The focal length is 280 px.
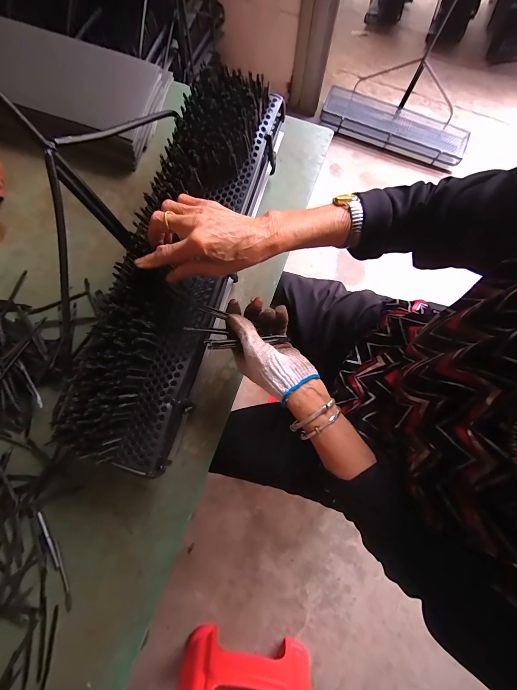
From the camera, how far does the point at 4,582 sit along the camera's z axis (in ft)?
1.38

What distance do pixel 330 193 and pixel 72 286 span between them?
1.14 m

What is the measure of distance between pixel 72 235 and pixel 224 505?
0.94 metres

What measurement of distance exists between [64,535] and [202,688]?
0.78m

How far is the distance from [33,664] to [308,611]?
863mm

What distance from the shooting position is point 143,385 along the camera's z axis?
0.38m

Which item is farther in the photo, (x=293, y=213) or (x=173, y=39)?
(x=173, y=39)

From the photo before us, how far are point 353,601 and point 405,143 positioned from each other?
5.792ft

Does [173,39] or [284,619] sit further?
[284,619]

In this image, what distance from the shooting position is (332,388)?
0.45 meters

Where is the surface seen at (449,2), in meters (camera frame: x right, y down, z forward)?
(0.878, -1.574, 1.274)

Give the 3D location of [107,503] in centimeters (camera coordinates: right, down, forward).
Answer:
(-23.2, 24.4, 42.6)

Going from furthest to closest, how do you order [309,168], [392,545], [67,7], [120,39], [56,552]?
[67,7], [120,39], [309,168], [56,552], [392,545]

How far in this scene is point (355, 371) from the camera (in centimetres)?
41.1

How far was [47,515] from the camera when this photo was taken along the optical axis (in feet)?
1.41

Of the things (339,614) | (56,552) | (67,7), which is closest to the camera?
(56,552)

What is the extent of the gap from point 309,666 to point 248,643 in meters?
0.21

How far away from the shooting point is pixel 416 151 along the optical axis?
115.1 centimetres

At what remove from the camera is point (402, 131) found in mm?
1215

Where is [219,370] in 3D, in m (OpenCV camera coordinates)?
(-0.067, 0.044, 0.471)

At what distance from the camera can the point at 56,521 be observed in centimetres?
42.7

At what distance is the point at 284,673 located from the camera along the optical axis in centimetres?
84.4

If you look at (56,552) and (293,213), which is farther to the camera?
(56,552)
